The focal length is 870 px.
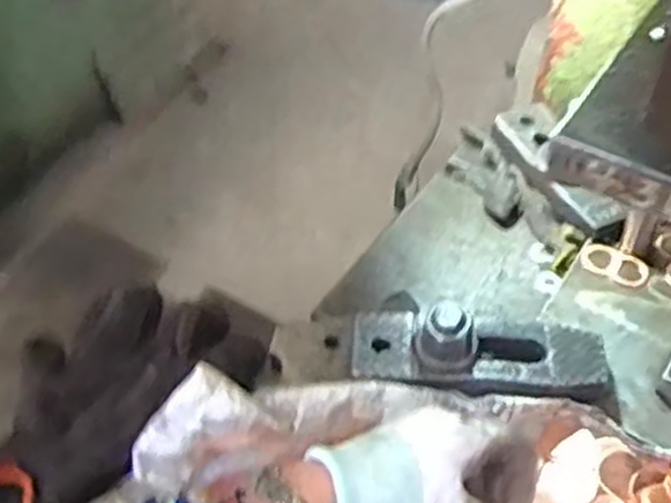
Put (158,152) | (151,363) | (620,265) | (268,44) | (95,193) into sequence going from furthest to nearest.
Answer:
(268,44)
(158,152)
(95,193)
(620,265)
(151,363)

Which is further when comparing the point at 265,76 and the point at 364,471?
the point at 265,76

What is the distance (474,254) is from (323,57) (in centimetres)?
185.6

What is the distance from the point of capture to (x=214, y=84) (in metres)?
2.425

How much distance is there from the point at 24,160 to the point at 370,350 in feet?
5.809

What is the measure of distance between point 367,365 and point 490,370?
0.081 metres

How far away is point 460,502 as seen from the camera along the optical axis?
1.550 feet

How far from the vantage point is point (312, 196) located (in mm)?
2134

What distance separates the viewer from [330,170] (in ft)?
7.005

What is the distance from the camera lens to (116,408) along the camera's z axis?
0.574 m

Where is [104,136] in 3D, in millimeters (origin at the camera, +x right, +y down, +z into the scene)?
(-595, -296, 2264)

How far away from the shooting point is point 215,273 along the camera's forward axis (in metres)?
2.081

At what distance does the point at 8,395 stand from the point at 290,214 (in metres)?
1.530

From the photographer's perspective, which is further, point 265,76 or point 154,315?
point 265,76

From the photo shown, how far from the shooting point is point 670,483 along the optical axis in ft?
1.767

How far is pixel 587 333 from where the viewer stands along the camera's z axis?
23.53 inches

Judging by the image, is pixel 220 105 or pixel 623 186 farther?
pixel 220 105

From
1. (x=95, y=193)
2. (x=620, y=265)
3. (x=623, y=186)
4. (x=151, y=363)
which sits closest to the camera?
(x=623, y=186)

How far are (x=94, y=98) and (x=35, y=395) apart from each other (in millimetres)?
1738

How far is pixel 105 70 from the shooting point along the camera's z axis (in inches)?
87.54

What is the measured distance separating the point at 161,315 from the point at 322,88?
1.867 m

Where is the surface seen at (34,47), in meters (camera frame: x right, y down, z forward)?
(-0.687, -0.465, 2.010)

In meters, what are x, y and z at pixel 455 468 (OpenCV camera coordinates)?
(0.066, 0.120, 0.475)
